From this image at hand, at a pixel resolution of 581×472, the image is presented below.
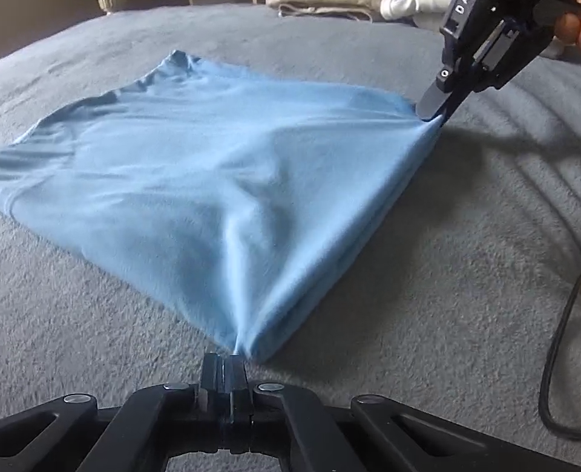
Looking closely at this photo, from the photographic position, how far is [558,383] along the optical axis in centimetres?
17.1

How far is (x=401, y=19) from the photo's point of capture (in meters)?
0.672

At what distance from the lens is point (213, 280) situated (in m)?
0.200

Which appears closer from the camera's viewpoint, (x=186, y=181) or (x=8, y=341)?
(x=8, y=341)

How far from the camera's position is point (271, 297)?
18.8 cm

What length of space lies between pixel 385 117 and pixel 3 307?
0.279 meters

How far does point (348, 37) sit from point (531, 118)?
0.297 metres

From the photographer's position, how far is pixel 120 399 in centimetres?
15.9

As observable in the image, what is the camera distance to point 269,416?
95mm

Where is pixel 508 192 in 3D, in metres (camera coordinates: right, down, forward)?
(0.148, -0.030, 0.280)

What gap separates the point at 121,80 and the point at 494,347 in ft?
1.626

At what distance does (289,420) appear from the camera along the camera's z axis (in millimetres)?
87

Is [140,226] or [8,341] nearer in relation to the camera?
[8,341]

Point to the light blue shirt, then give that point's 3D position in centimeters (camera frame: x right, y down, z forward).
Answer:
(213,170), at (-4.7, -4.0, 27.3)

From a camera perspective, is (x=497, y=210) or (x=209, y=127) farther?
(x=209, y=127)

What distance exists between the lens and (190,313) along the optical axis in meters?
0.186

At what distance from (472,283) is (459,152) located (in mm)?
133

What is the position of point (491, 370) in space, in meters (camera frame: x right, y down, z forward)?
(0.088, 0.055, 0.176)
